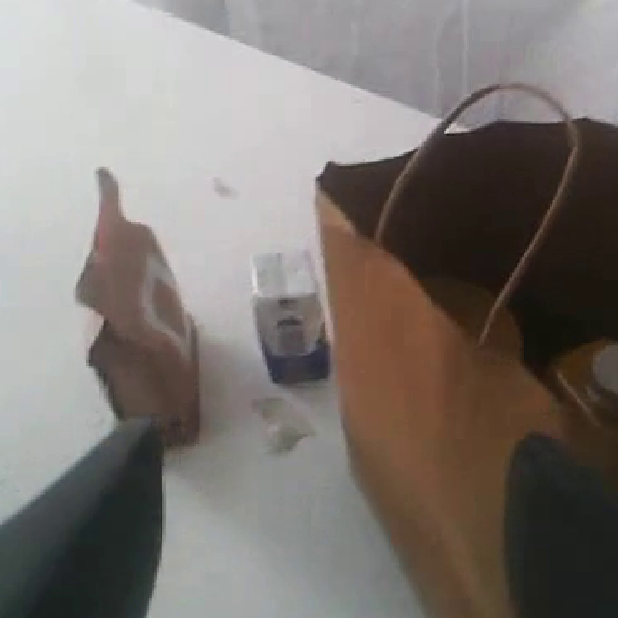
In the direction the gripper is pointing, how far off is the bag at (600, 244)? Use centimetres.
~33.4 cm.
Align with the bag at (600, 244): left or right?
Right.
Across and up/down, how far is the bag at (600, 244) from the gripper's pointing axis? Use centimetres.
15.4 cm to the right, 7.7 cm down.
